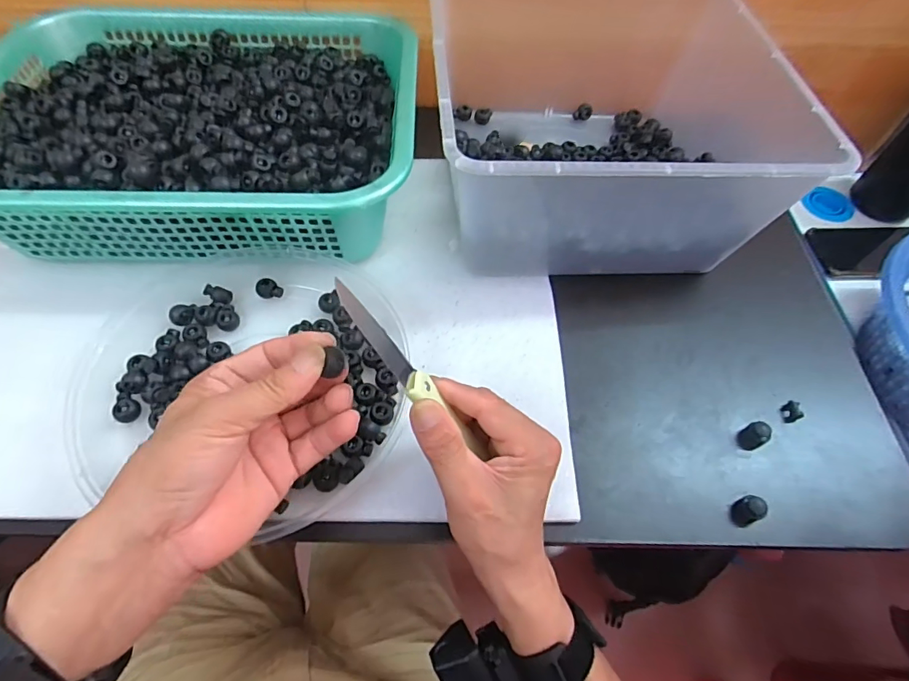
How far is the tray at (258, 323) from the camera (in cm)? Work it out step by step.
Edge pixels: (86, 349), (406, 349)
Actual size ≈ 24.6 cm
Apparent size = 406 - 86 = 320 px
Focal length ≈ 490 px
Depth = focal length · actual size / apparent size = 490 · 24.6 / 320 = 37.7 cm
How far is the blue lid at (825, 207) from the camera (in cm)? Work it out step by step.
Edge pixels: (808, 193), (851, 218)
Actual size ≈ 6.8 cm
Apparent size = √((851 - 808)² + (218 - 193)²) = 50 px
Depth = focal length · actual size / apparent size = 490 · 6.8 / 50 = 66.6 cm
